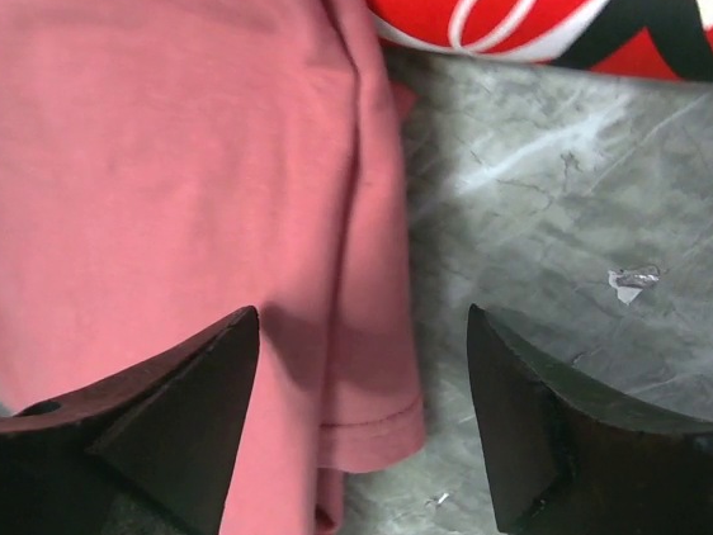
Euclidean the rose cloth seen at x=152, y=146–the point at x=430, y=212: 9 centimeters
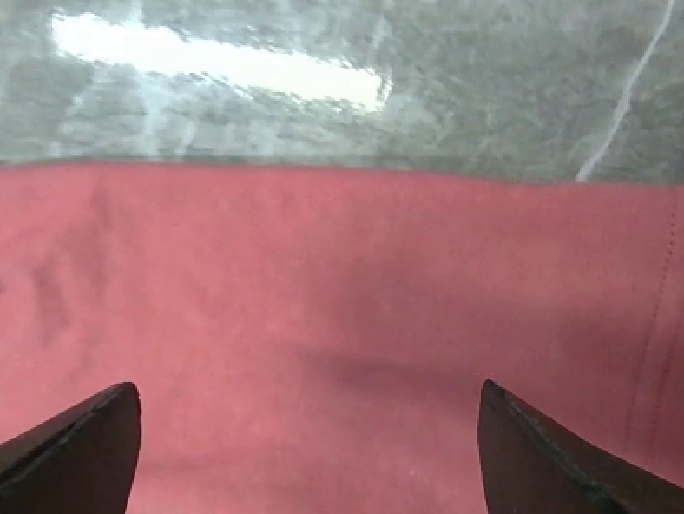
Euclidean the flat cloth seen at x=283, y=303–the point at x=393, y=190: 5 centimeters
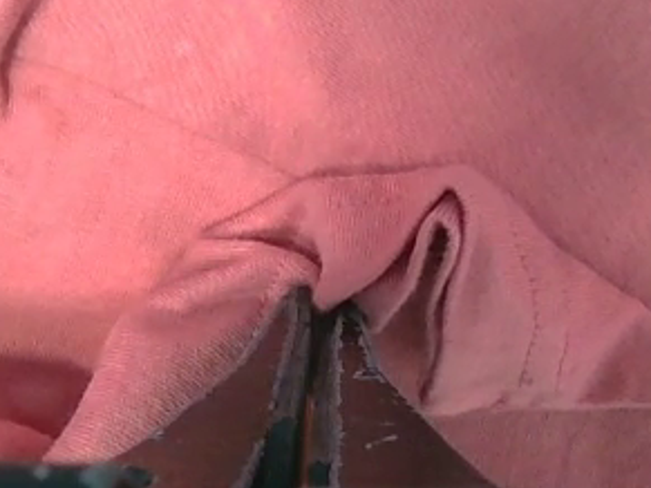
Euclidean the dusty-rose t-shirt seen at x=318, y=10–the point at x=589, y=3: 4 centimeters
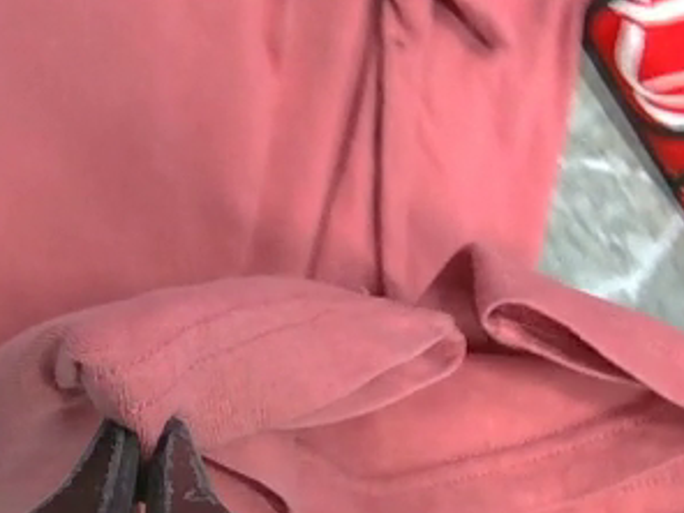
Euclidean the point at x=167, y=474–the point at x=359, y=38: 22 centimeters
